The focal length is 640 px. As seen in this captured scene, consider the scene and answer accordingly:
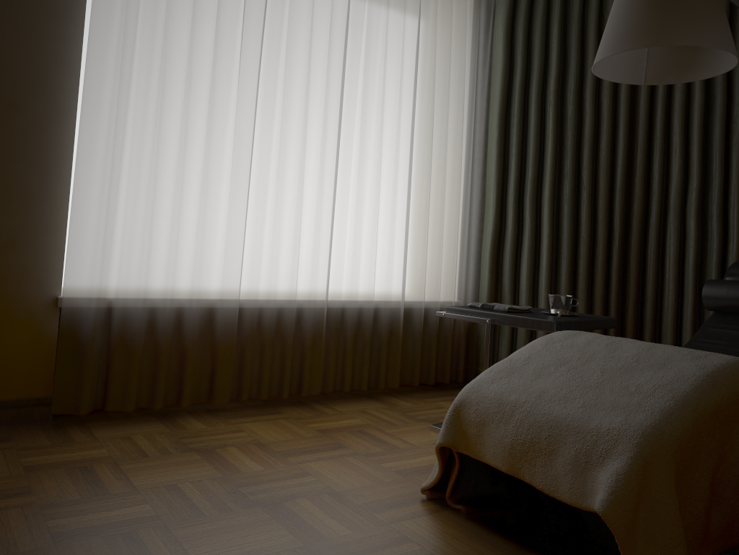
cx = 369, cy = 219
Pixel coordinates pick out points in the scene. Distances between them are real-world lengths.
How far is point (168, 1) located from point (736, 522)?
2593 mm

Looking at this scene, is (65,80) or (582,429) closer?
(582,429)

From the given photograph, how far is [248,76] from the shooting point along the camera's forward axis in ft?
9.23

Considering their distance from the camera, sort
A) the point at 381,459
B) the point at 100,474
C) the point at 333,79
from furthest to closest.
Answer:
the point at 333,79, the point at 381,459, the point at 100,474

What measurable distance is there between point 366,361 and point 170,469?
4.26ft

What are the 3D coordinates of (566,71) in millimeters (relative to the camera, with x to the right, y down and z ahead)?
(1097, -825, 3556)

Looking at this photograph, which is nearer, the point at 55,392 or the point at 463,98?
the point at 55,392

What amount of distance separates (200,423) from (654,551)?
5.79 feet

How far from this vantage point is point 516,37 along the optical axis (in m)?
3.60

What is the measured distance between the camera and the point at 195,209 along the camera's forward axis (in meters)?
2.70

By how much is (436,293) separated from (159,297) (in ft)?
4.82

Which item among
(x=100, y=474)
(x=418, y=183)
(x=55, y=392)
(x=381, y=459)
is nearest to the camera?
(x=100, y=474)

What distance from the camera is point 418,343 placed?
3.35 m

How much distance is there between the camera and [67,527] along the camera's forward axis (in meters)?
1.58

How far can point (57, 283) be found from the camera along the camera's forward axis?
8.09 feet

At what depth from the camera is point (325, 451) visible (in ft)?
7.54

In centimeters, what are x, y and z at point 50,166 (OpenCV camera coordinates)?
(-123, -21, 245)

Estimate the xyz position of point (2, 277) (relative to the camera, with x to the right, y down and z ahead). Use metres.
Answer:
(-1.36, 0.21, 2.36)

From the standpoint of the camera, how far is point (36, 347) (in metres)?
2.42

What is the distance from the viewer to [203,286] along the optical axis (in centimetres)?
271

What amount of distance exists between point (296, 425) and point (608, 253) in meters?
1.98

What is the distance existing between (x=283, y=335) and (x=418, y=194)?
1.05 meters

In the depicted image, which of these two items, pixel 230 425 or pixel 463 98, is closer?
pixel 230 425
